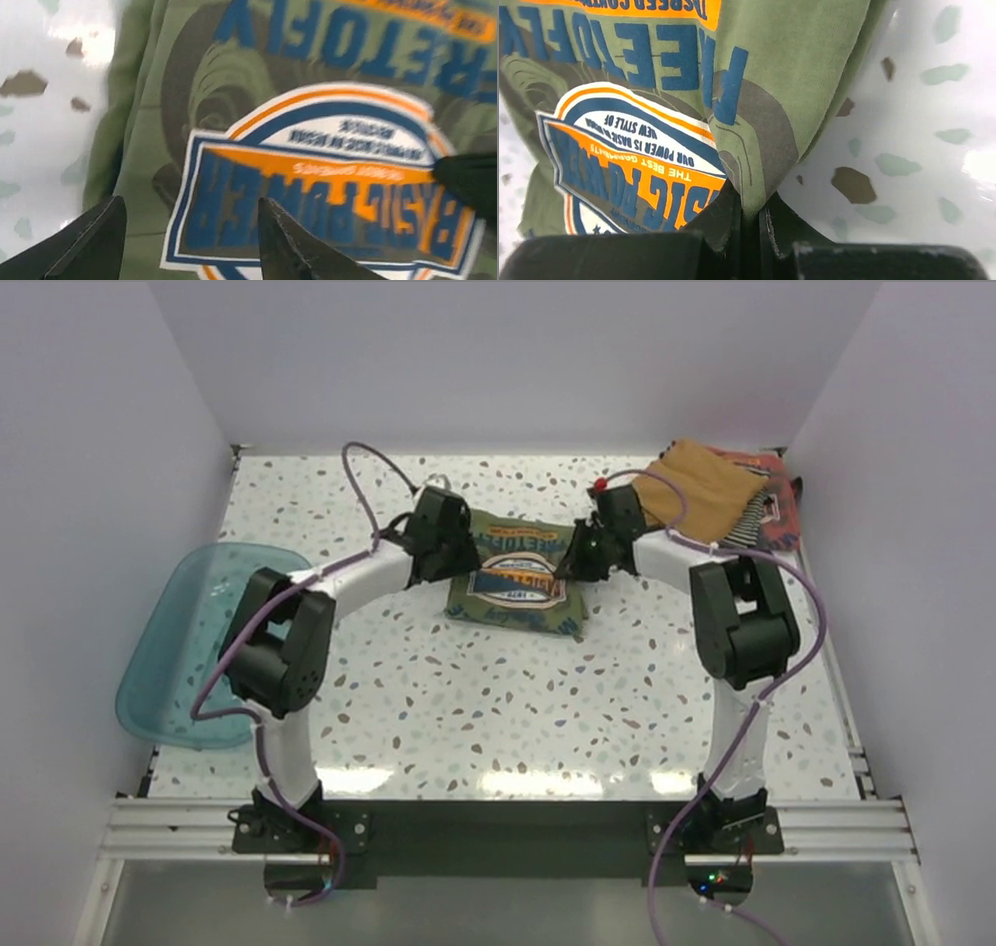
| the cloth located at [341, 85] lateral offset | 69 millimeters right |
